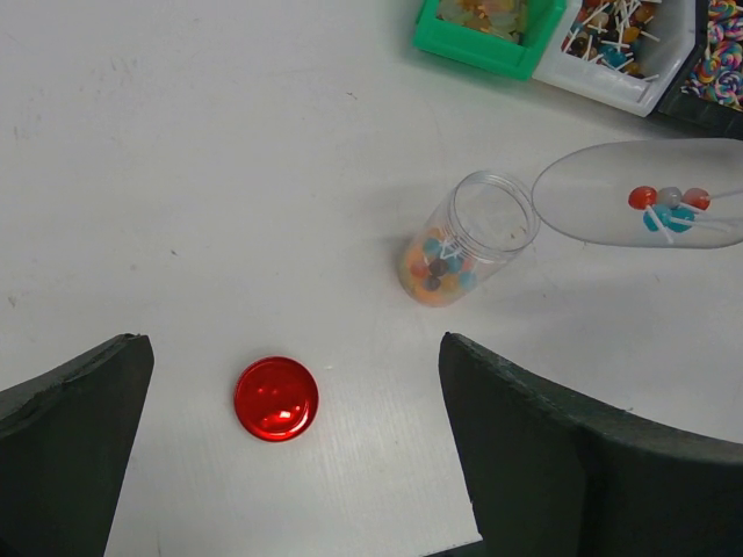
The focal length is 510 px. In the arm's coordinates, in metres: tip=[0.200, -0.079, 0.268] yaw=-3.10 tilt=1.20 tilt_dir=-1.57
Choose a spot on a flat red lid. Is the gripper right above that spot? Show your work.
Flat red lid: pixel (275, 398)
Spot straight below the gripper: (258, 410)
Gap right in the image ≈ 0.012 m
Gap up in the image ≈ 0.009 m
Image right, in the arm's axes = (cos(yaw), sin(yaw)) = (cos(-3.10), sin(-3.10)) = (-0.999, -0.042)
Image up, in the arm's axes = (-sin(yaw), cos(yaw)) = (0.042, -0.999)
Move = gap right × image right + gap up × image up = 0.012 × (-0.999, -0.042) + 0.009 × (0.042, -0.999) = (-0.012, -0.009) m
Goal = tip + move = (0.200, -0.079) + (-0.012, -0.009) = (0.188, -0.088) m
Length of the move = √((-0.012)² + (-0.009)²) = 0.015 m
Lined up (within 0.02 m)? 0.015 < 0.02, so yes
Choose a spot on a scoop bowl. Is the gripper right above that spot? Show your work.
Scoop bowl: pixel (657, 194)
Spot straight below the gripper: (258, 410)
Gap right in the image ≈ 0.220 m
Gap up in the image ≈ 0.112 m
Image right, in the arm's axes = (cos(yaw), sin(yaw)) = (cos(-3.10), sin(-3.10)) = (-0.999, -0.042)
Image up, in the arm's axes = (-sin(yaw), cos(yaw)) = (0.042, -0.999)
Move = gap right × image right + gap up × image up = 0.220 × (-0.999, -0.042) + 0.112 × (0.042, -0.999) = (-0.215, -0.121) m
Goal = tip + move = (0.200, -0.079) + (-0.215, -0.121) = (-0.015, -0.200) m
Length of the move = √((-0.215)² + (-0.121)²) = 0.247 m
Lined up (within 0.02 m)? 0.247 ≥ 0.02, so no
